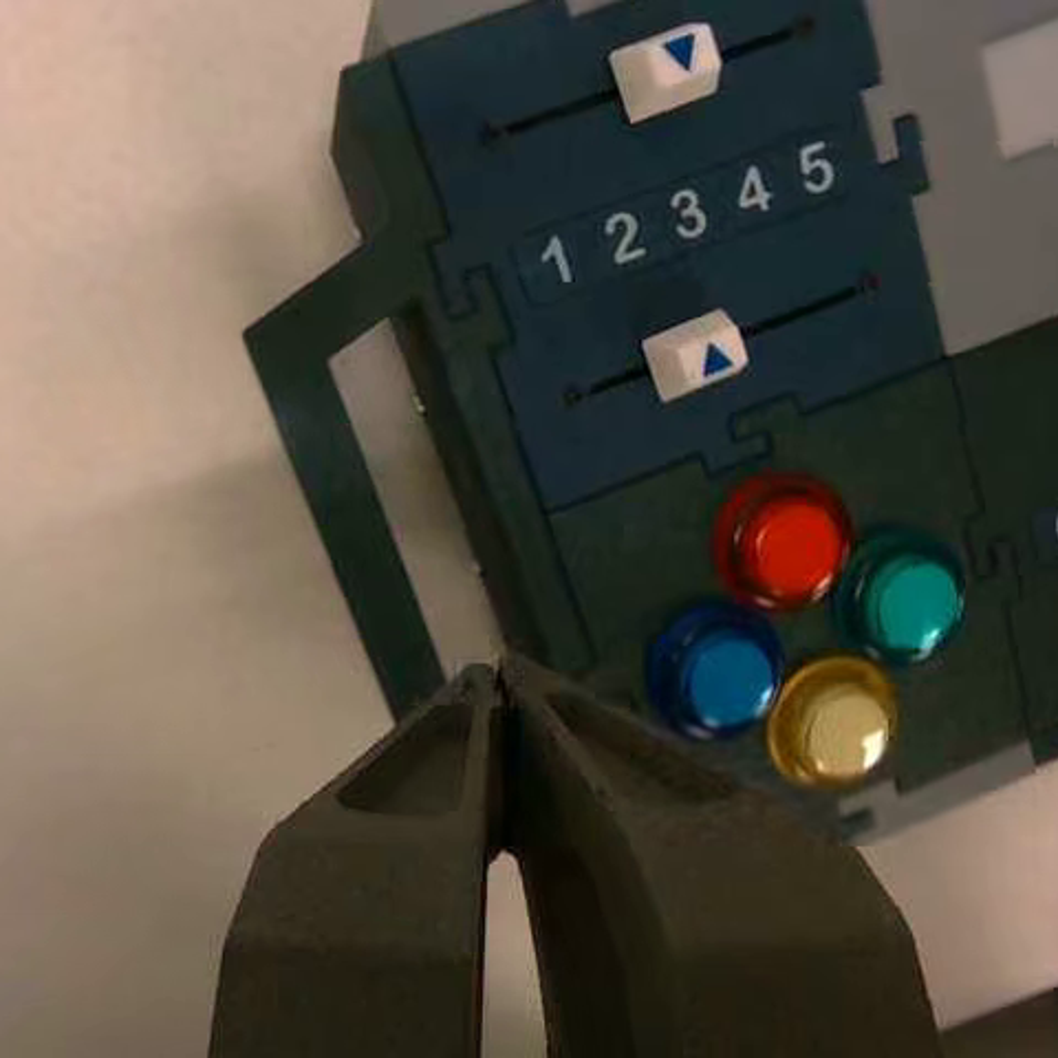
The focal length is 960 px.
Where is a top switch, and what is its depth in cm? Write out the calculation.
Location: (666, 67)
Opposite edges: (619, 89), (719, 52)
Span in the image = √((719 - 619)² + (89 - 52)²) = 107 px
Physical span ≈ 2.0 cm
Depth = focal length × physical span / span in the image = 960 × 2.0 / 107 = 17.9 cm
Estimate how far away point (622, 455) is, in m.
0.211
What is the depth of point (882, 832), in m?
0.238
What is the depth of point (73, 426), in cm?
25.9
